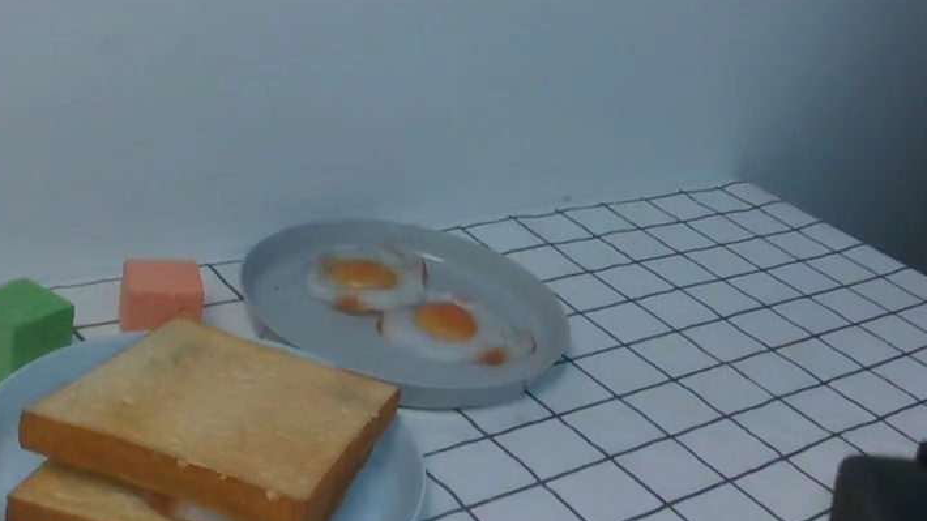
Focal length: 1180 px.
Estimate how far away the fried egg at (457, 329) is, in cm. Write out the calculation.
Actual size ≈ 9.1 cm
Opposite edges: (377, 325), (529, 333)
Apparent size = sqrt((529 - 377)^2 + (333 - 325)^2) = 152 px
Distance = focal length * actual size / apparent size = 1180 * 9.1 / 152 = 70.6 cm
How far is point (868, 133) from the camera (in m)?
1.160
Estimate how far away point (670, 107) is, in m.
0.927
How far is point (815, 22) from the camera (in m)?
1.006
